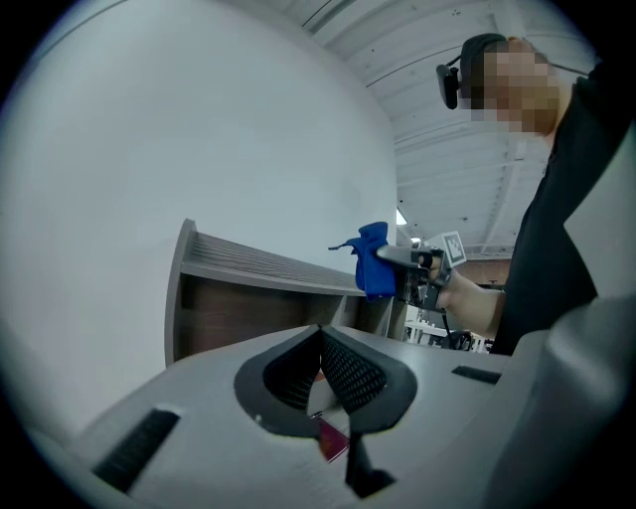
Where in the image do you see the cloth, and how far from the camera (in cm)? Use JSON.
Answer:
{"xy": [374, 260], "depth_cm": 24.4}

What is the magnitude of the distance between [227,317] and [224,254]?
0.449 feet

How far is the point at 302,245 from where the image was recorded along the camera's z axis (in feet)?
1.391

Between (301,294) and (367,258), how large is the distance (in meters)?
0.242

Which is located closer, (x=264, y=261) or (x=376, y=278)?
(x=376, y=278)

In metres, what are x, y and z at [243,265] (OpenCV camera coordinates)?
(-0.158, 0.029, 0.298)

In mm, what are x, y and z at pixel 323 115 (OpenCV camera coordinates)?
(20, -564, 494)

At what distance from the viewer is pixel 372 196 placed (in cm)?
72.5

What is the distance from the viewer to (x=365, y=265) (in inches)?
9.60

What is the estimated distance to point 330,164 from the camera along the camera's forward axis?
511 millimetres

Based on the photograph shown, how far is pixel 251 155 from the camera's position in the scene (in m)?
0.319

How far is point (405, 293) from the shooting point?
254 millimetres

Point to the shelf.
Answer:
(252,273)

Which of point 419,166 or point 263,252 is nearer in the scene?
point 263,252

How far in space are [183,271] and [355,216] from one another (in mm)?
589

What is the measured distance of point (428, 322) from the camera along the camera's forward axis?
202.2 cm

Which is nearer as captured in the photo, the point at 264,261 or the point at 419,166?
the point at 264,261

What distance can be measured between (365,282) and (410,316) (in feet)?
8.949

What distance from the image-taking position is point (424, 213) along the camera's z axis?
8.902ft
